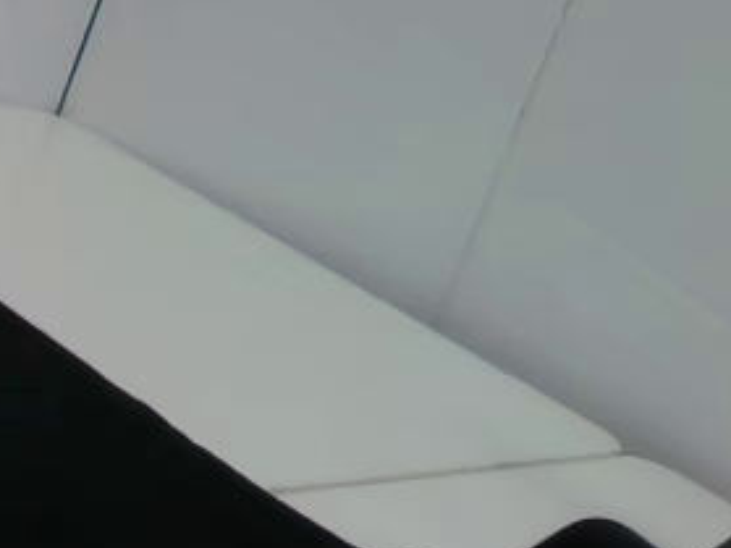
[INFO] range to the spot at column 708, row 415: 1.017m
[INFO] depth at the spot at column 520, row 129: 1.081m
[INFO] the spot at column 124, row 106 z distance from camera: 1.239m
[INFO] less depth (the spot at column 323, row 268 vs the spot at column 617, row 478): The spot at column 617, row 478
